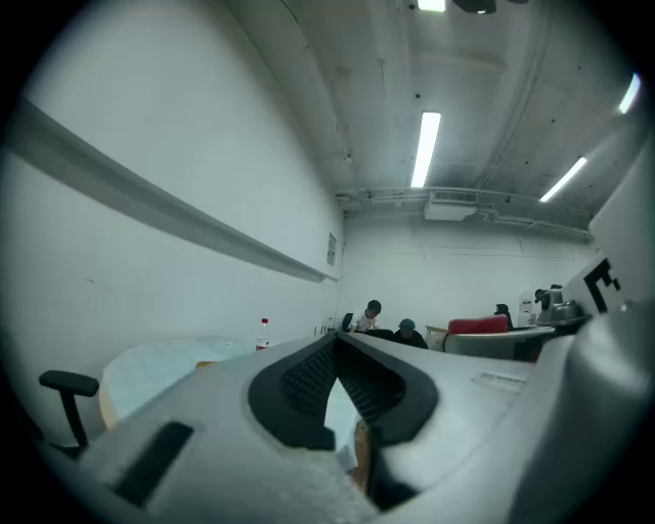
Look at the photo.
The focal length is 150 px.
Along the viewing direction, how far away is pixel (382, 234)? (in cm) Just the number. 328.6
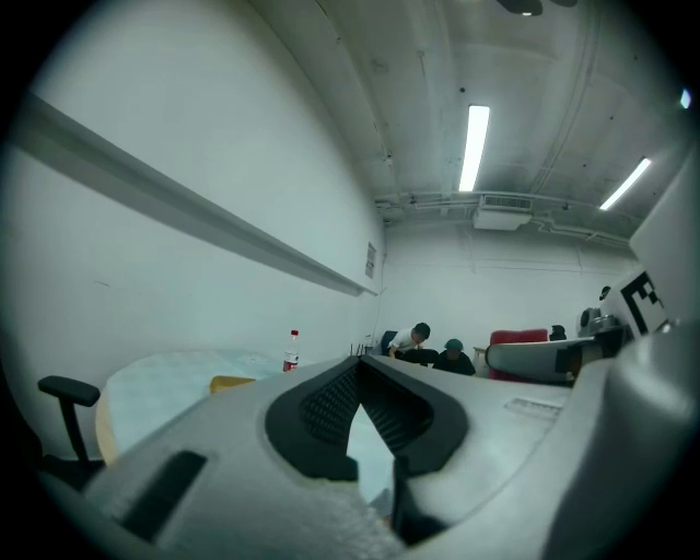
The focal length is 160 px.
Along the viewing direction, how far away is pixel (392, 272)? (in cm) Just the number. 322.6
